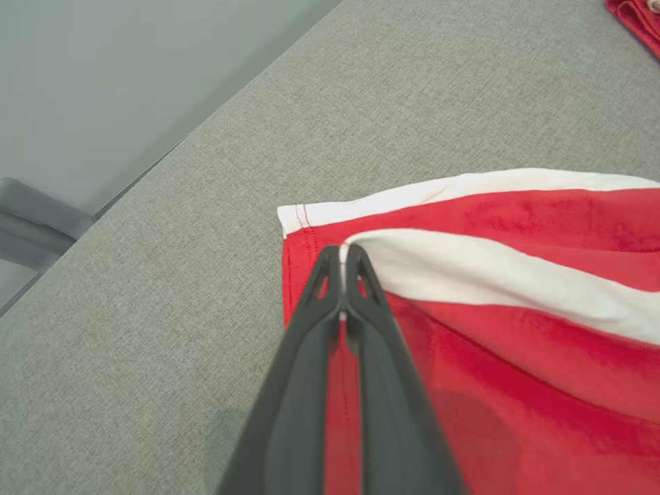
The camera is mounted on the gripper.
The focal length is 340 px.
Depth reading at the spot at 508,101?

Around 21.2 centimeters.

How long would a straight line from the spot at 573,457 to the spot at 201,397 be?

Around 17.6 centimeters.

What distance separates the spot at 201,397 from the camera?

Around 18.4 centimeters.

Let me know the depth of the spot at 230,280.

Around 20.1 centimeters.

